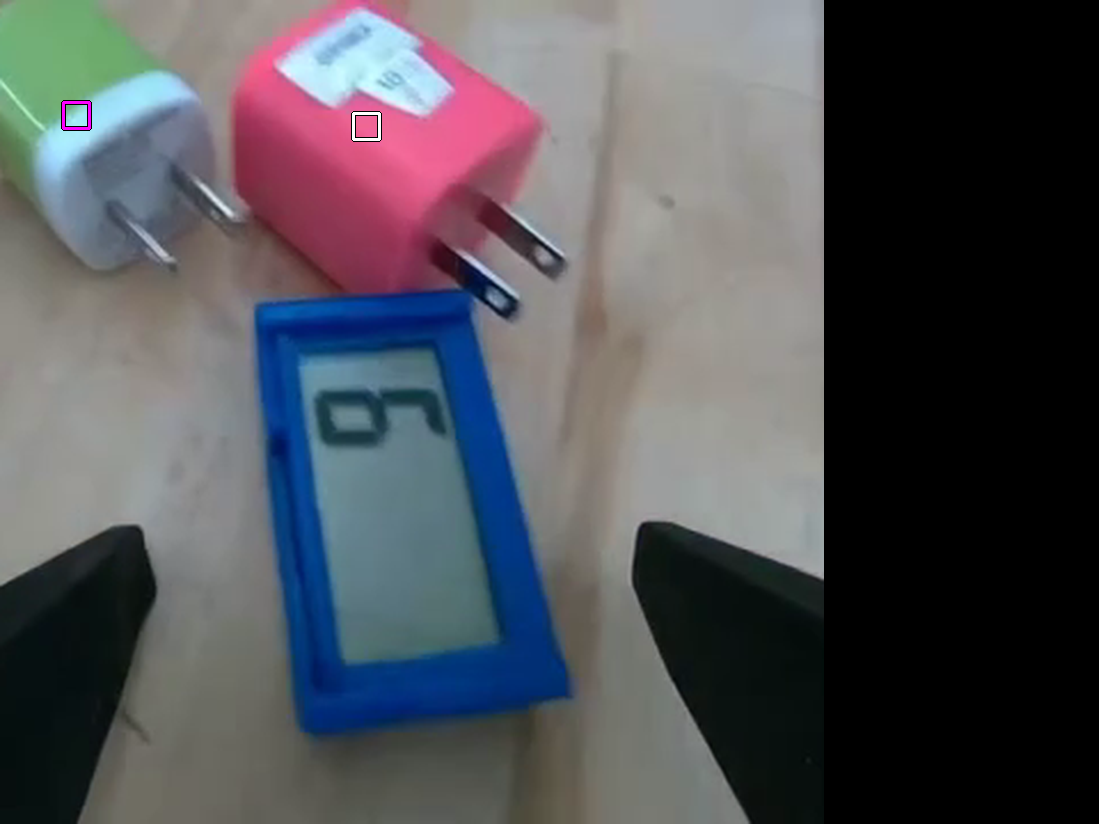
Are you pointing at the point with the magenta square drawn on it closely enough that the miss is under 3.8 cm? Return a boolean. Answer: false
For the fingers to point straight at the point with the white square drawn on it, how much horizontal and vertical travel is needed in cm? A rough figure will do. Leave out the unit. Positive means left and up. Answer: 0, 6
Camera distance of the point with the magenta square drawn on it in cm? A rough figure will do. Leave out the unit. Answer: 10
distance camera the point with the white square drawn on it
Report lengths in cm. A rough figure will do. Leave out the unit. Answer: 10
